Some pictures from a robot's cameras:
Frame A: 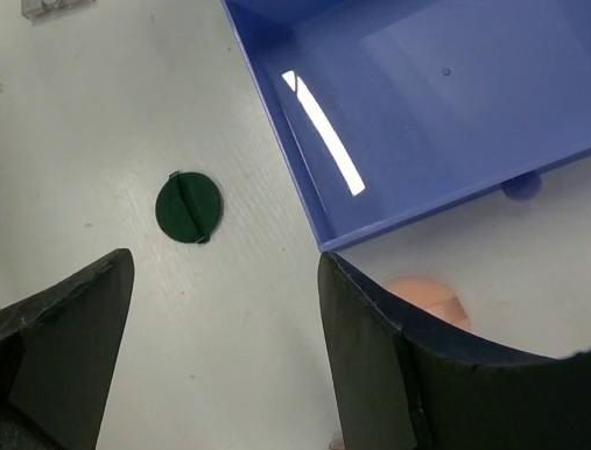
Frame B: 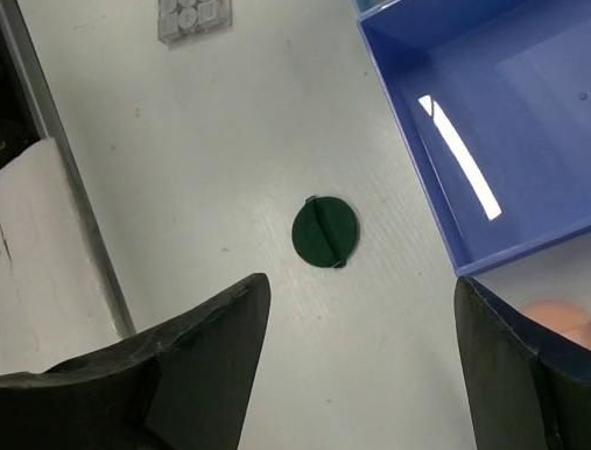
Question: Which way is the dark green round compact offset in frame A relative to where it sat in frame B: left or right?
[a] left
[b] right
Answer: [a]

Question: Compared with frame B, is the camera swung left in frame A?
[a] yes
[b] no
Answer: [b]

